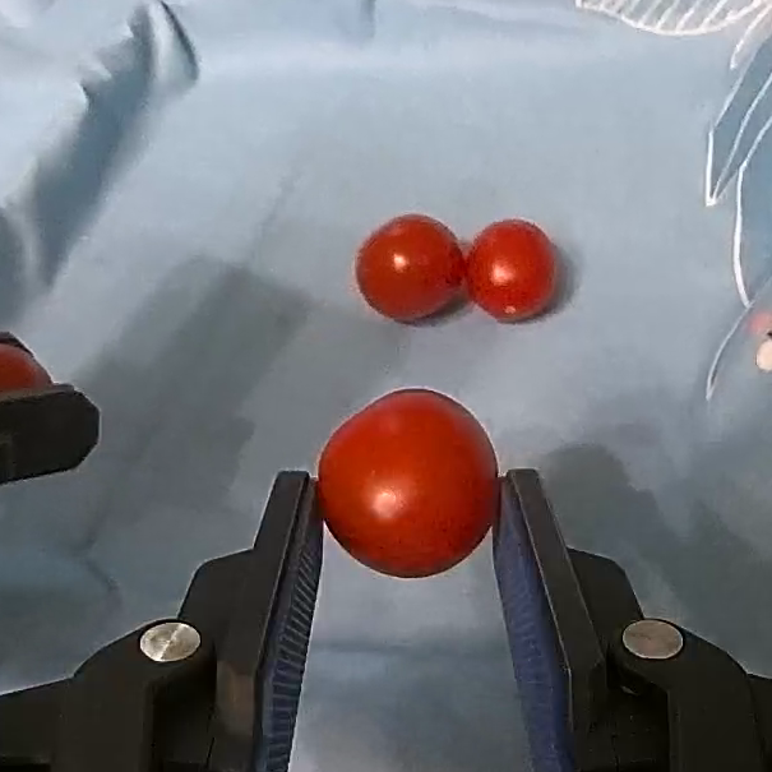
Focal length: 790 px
- Would you mind estimating how wide the red tomato seen at column 407, row 477 is? [inches] Return JSON.
- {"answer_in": 1.1}
- From where this photo was taken, how far away is the red tomato seen at column 407, row 477? [inches] Return JSON.
- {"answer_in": 4.3}
